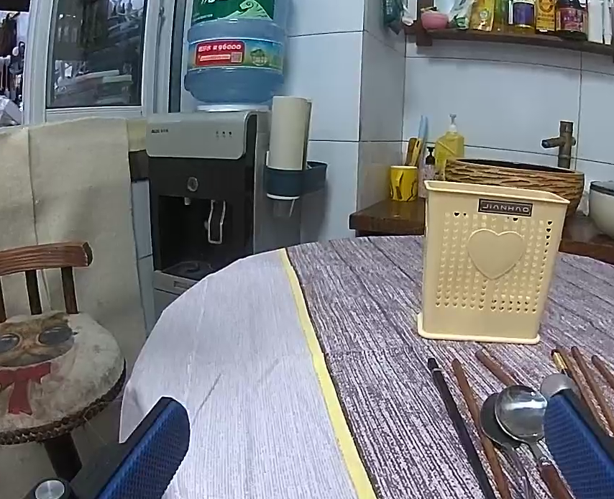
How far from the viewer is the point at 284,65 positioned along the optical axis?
3.790 feet

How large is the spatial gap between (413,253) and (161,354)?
18.92 inches

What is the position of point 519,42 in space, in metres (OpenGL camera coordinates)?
(0.640, 0.663, -1.155)

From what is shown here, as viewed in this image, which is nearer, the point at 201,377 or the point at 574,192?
the point at 201,377

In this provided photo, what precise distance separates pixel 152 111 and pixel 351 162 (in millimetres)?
571

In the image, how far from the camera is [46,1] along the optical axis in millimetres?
745

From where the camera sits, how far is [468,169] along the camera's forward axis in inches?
39.65

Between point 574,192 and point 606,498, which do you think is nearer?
point 606,498

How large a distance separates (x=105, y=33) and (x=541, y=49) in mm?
1299

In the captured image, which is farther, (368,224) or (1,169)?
(368,224)

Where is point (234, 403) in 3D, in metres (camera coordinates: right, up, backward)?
(-0.059, -0.118, -0.327)

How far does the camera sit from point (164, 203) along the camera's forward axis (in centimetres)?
109.1

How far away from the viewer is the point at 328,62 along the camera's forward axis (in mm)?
1098

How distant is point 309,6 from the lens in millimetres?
1082

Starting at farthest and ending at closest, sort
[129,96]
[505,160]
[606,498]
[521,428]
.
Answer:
[505,160] > [129,96] > [521,428] > [606,498]

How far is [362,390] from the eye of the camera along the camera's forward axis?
34.5cm

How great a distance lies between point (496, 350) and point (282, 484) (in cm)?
26.4

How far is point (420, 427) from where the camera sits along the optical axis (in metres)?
0.295

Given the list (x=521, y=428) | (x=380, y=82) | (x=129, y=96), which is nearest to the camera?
(x=521, y=428)

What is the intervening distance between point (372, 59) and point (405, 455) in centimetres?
109.2

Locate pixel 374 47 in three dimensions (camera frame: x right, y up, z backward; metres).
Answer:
(0.174, 0.563, -1.123)

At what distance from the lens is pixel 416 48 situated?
1356 millimetres

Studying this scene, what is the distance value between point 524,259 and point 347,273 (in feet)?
0.923
